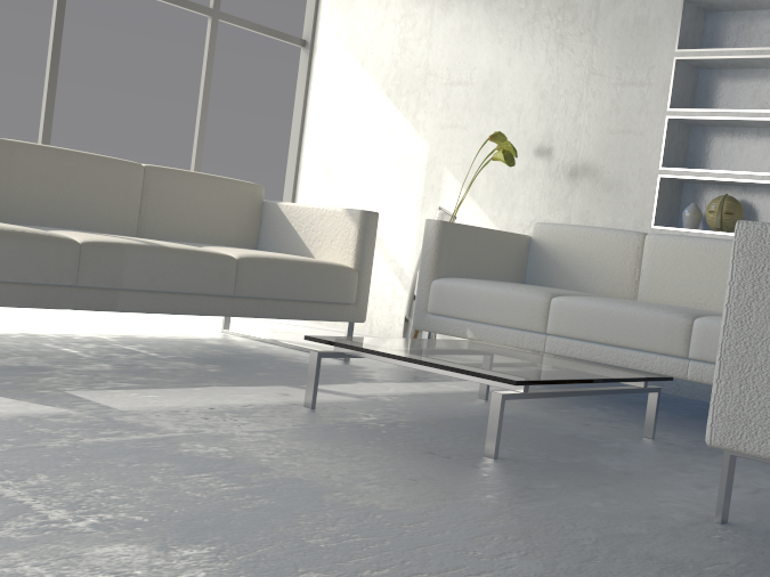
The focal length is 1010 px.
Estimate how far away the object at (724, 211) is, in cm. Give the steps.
Opposite edges: (704, 213), (743, 213)
Real size ≈ 16.1 cm
Size in pixels = 743 − 704 = 39 px
Distance from the camera = focal length × real size ÷ size in pixels = 1010 × 16.1 ÷ 39 = 416.9 cm
